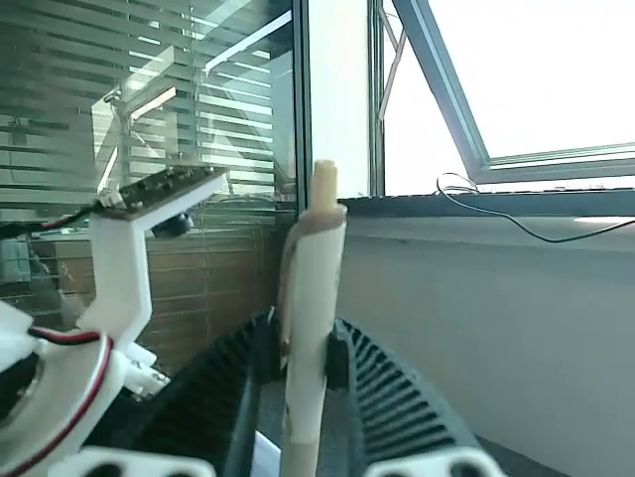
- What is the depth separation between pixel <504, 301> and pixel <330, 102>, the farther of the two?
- about 28.4cm
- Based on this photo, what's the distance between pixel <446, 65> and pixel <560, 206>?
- about 58.1cm
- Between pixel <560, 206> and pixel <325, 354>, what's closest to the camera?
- pixel <325, 354>
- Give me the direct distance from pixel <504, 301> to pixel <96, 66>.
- about 60.1cm
